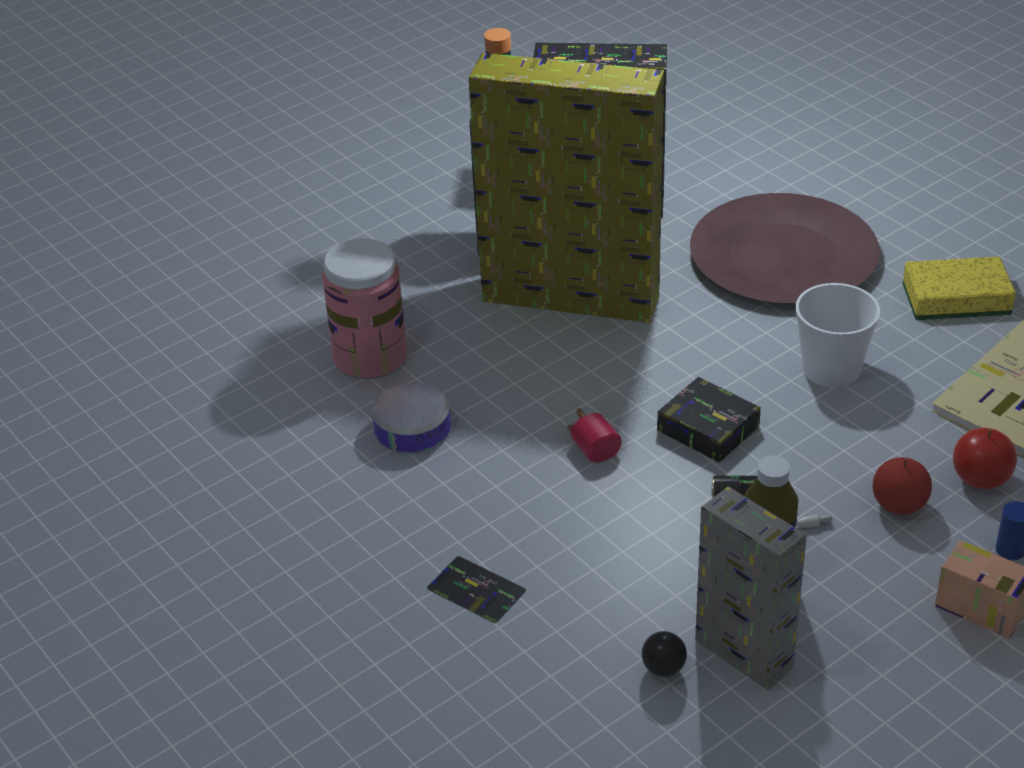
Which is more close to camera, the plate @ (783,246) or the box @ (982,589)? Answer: box
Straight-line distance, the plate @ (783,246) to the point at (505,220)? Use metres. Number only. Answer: 0.37
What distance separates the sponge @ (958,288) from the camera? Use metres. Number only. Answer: 2.03
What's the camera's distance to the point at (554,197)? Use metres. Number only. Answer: 1.97
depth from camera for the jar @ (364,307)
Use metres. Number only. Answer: 1.93
